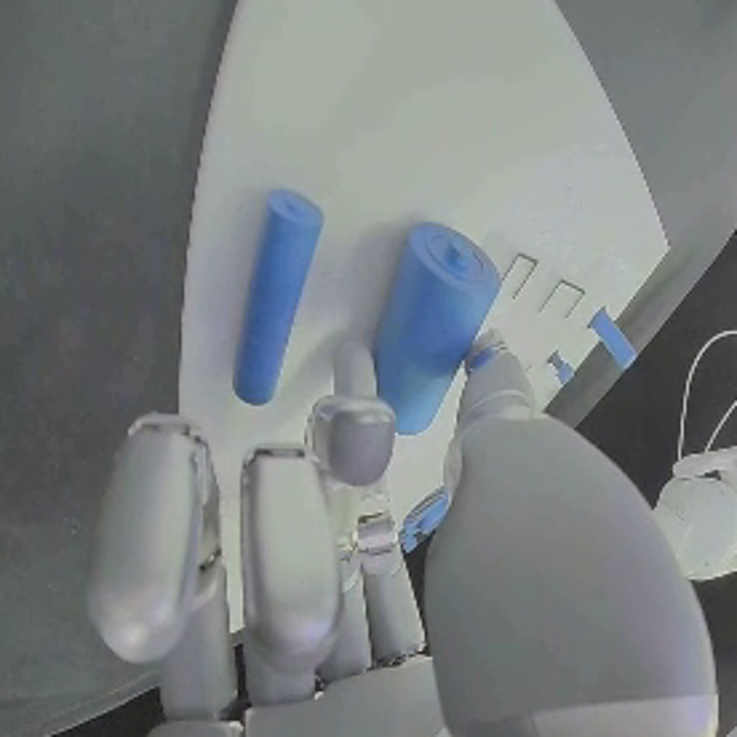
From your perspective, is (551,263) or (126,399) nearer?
(126,399)

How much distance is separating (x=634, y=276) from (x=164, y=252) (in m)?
0.35

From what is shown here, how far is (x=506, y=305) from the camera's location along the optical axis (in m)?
0.16

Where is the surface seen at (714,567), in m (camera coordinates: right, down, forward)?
(0.338, 0.145, 0.221)

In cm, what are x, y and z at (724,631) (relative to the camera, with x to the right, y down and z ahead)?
(100.4, 56.4, 56.3)

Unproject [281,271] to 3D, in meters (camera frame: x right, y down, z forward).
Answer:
(-0.021, -0.019, 0.086)

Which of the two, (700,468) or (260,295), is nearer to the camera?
(260,295)

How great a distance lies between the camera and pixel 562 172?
0.450 ft

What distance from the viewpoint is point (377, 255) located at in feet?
0.39

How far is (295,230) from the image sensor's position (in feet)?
0.27

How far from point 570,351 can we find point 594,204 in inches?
5.76

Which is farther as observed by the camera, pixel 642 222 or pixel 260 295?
pixel 642 222

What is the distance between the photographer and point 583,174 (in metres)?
0.14

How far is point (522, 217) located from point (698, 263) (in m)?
0.54

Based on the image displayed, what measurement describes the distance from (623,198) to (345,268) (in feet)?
0.59

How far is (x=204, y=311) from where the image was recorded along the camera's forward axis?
0.317 feet

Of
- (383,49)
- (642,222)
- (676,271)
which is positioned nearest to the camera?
(383,49)

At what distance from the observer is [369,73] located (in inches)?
3.15

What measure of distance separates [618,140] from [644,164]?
0.161 feet

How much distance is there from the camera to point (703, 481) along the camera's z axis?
255mm

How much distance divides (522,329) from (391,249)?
0.293ft

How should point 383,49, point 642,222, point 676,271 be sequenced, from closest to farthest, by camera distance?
point 383,49, point 642,222, point 676,271

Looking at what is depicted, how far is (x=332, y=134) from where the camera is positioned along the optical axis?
8.6 centimetres
